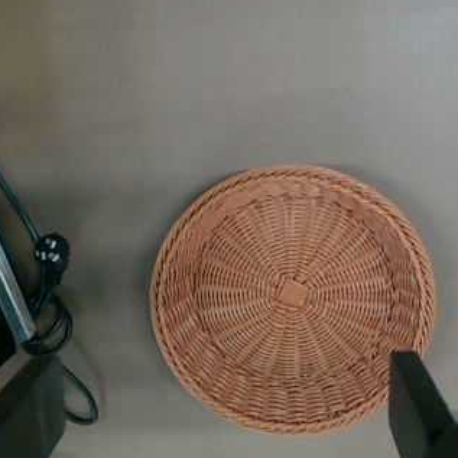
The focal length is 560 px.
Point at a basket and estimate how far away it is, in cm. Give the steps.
Position in the image: (292, 273)
Edges: (207, 405), (374, 191)
Size in the image = sqrt((374 - 207)^2 + (405 - 191)^2) = 271 px
Physical size: about 28.8 cm
Depth = focal length * physical size / size in the image = 560 * 28.8 / 271 = 59.5 cm
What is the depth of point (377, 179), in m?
0.606
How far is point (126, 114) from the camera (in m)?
0.600
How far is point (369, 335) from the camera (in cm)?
61.8
